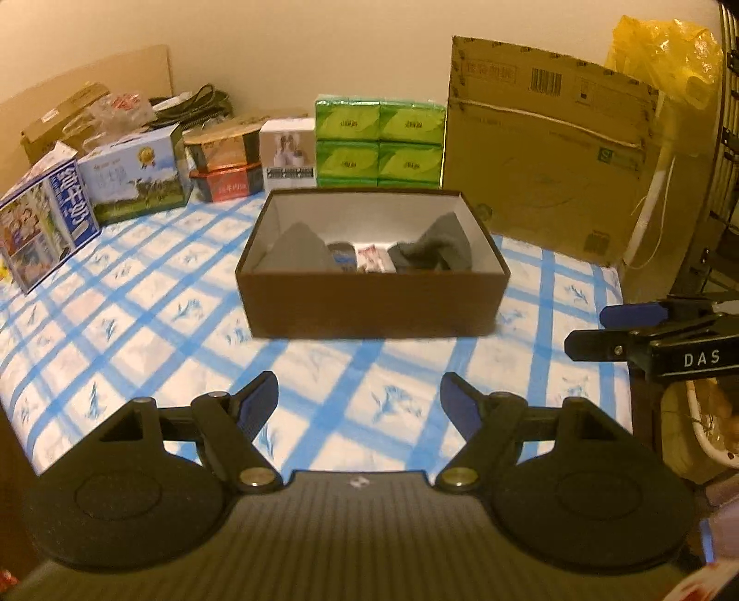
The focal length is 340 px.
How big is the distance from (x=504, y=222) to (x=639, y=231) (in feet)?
1.833

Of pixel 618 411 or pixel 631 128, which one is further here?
pixel 631 128

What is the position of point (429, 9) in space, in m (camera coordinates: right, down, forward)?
(0.233, -0.938, 0.837)

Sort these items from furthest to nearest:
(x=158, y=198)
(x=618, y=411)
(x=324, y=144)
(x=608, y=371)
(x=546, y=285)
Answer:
(x=158, y=198), (x=324, y=144), (x=546, y=285), (x=608, y=371), (x=618, y=411)

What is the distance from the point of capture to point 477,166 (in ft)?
2.035

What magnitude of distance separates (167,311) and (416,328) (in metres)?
0.396

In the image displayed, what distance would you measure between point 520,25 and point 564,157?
646mm

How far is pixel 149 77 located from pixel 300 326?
1.741m

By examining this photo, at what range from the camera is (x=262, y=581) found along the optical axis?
0.035 meters

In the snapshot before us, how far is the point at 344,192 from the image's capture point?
1.914 ft

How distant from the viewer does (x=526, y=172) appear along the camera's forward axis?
0.575m

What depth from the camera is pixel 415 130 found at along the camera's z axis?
63.1cm

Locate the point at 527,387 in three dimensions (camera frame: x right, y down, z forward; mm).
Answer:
(223, 125, 407)

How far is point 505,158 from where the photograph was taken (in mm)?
580

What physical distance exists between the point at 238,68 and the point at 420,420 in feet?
5.105

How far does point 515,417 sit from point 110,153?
0.941 meters

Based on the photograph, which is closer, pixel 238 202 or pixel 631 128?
pixel 631 128

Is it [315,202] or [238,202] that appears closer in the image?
[315,202]

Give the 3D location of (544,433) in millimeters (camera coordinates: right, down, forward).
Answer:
(55, 42, 86)

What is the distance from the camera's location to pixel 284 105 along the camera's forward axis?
1.281m

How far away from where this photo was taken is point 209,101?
48.83 inches

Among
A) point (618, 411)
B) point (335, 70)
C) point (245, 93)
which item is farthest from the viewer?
point (245, 93)

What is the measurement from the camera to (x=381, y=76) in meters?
1.061
